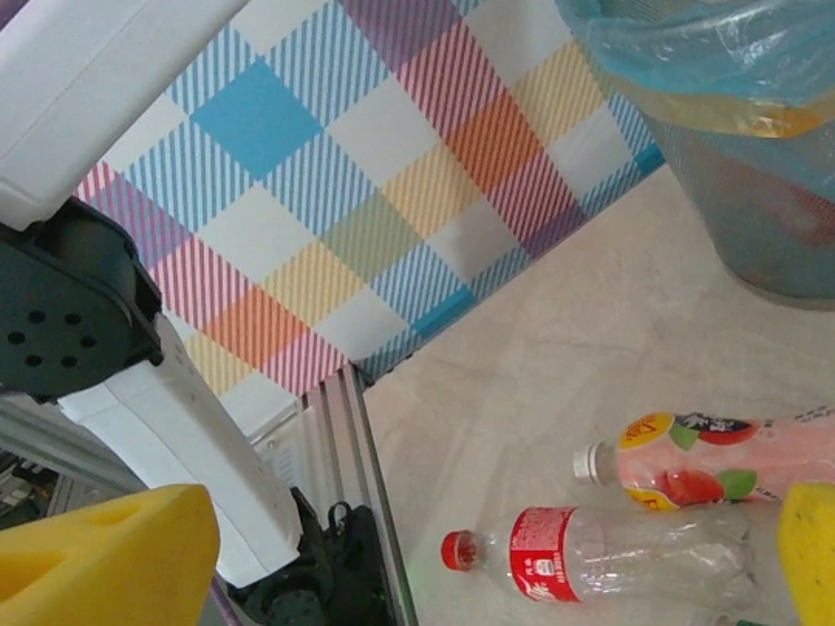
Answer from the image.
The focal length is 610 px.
Query: To shift a digital zoom from framing the pink bottle at column 749, row 455 to framing the red-labelled bottle at column 619, row 552, which horizontal direction must the view pan in the image, right or left?
Result: left
Query: If the image were rotated 180 degrees, which side of the pink bottle at column 749, row 455 would the red-labelled bottle at column 619, row 552 be on, left or right?
Result: right
